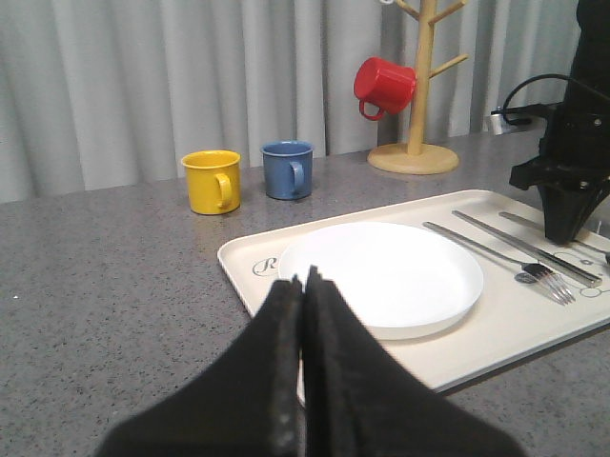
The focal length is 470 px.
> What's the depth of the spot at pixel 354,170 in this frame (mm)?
Looks like 779 millimetres.
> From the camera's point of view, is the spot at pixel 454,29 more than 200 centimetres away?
no
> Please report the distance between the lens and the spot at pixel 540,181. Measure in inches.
Around 18.0 inches.
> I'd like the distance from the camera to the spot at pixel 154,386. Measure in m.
About 0.331 metres.
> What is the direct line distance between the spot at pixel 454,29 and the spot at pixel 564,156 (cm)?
~51.7 centimetres
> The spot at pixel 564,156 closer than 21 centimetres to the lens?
no
